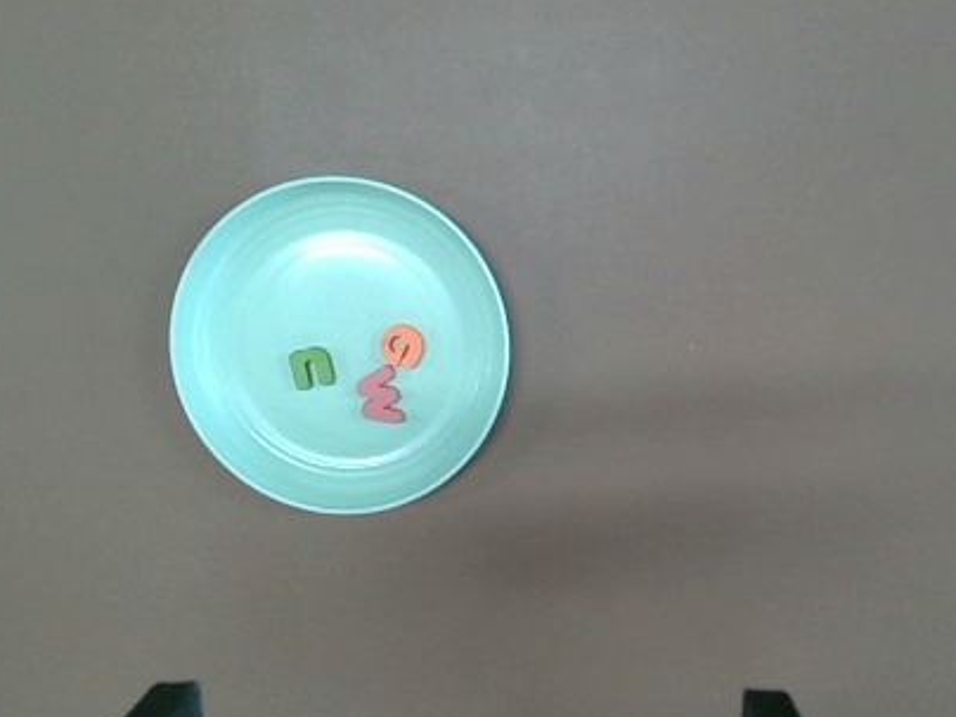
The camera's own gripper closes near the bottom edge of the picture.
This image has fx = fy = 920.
Self-check: in my camera frame, up or down to aim at the green plate near <254, 311>?
Up
how far forward must the claw go to be level with the green plate near <254, 311>
Answer in centimetres.
39.7 cm
Is the green plate near <254, 311> located at the right of the gripper, in this picture? Yes or no?
No
